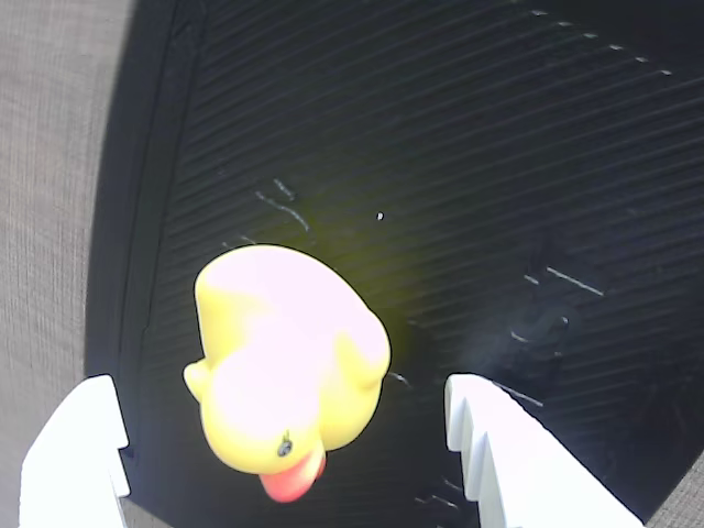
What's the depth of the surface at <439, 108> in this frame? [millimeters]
94 millimeters.

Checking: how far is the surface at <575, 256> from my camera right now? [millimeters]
I'd estimate 97 millimeters.

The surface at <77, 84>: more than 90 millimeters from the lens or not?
Yes

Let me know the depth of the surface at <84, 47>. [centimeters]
10.7 centimeters from the camera.

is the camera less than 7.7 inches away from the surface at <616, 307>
Yes

